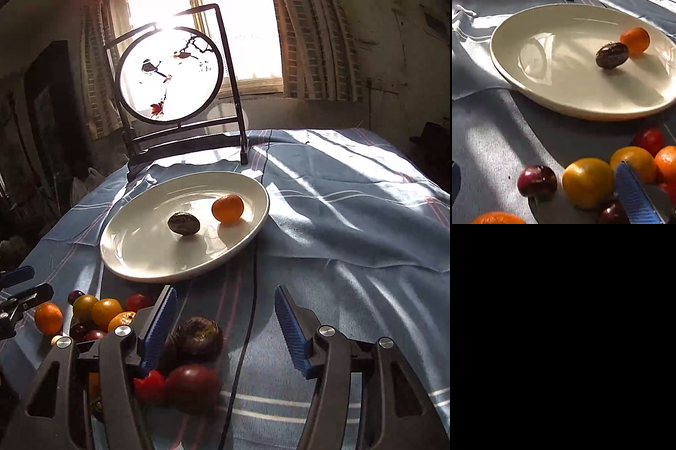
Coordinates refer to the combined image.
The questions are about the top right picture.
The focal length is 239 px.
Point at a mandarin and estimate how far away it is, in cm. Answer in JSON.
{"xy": [635, 41], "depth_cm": 29.7}
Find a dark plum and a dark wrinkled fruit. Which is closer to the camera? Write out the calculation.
Dark plum: pixel (537, 182), depth ≈ 16.3 cm
Dark wrinkled fruit: pixel (612, 55), depth ≈ 26.9 cm
Comparison: 16.3 < 26.9
Answer: dark plum
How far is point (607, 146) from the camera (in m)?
0.212
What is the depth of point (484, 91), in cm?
24.8
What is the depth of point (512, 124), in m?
0.227
